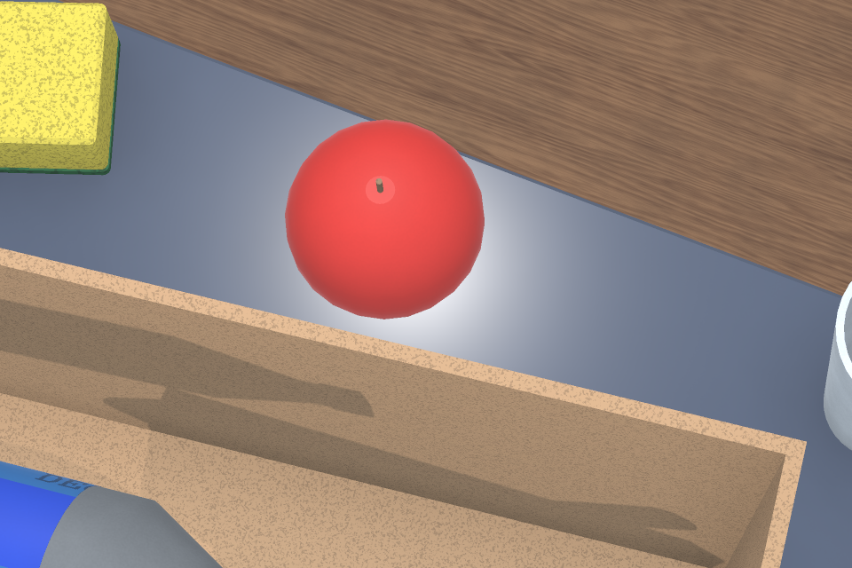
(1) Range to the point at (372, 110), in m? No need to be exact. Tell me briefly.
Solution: Depth: 2.00 m.
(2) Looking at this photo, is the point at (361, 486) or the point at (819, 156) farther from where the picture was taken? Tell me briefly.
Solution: That's the point at (819, 156).
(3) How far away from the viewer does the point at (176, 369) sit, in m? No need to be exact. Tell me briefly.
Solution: 0.84 m from the camera.
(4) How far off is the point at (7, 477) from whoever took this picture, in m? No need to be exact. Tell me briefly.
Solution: Somewhere near 0.76 m.
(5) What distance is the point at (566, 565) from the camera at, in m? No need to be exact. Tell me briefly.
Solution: 0.94 m.
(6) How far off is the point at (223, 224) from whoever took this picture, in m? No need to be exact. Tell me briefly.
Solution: It's about 0.99 m away.
